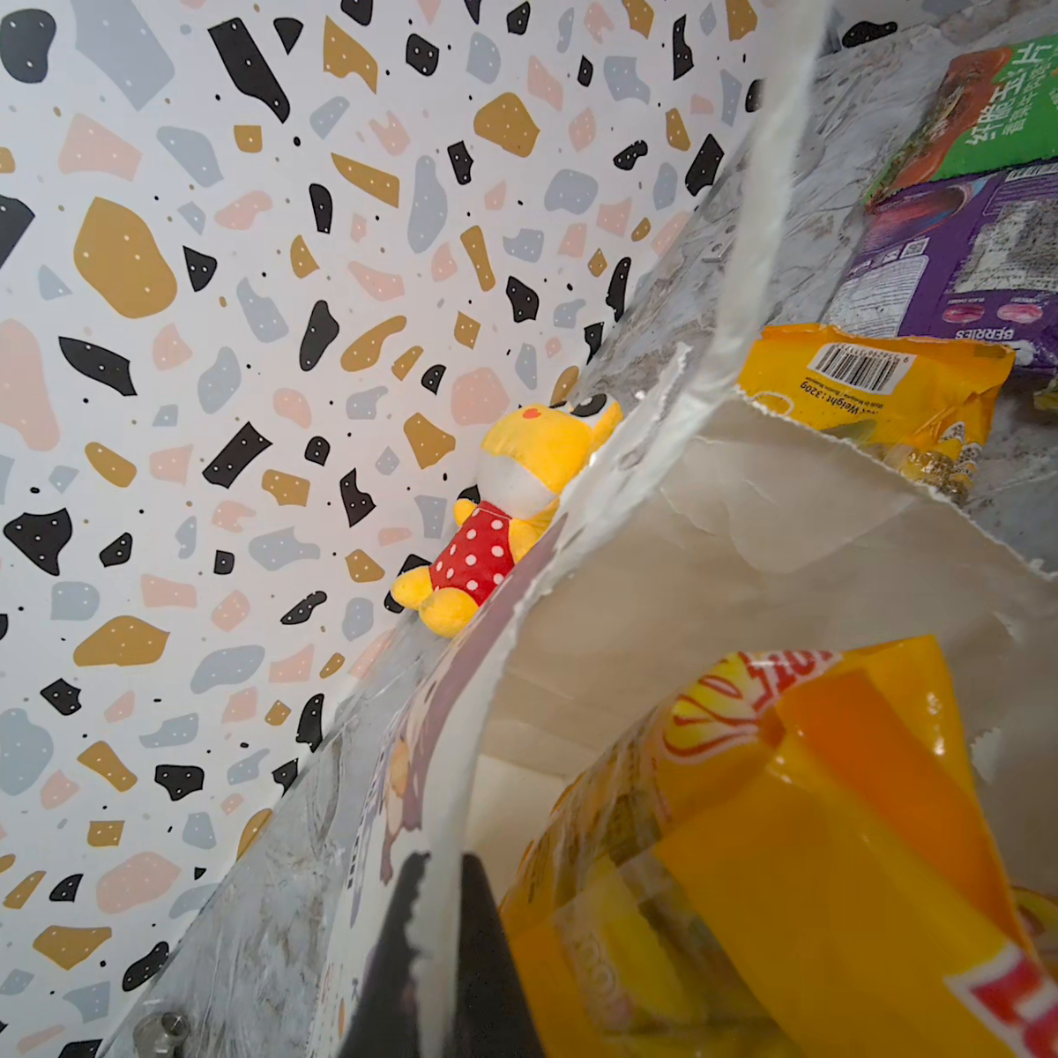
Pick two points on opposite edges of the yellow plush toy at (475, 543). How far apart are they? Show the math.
True span ≈ 17.5 cm
Edge pixels: (423, 620), (565, 411)
Span in the image = sqrt((565 - 423)^2 + (620 - 411)^2) = 253 px
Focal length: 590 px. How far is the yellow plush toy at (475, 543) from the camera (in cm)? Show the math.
Depth = focal length * true span / span in the image = 590 * 17.5 / 253 = 40.8 cm
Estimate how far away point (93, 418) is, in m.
0.405
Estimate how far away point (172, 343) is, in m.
0.417
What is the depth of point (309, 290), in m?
0.454
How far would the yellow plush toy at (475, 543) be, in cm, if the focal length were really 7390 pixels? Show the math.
Depth = focal length * true span / span in the image = 7390 * 17.5 / 253 = 511.2 cm
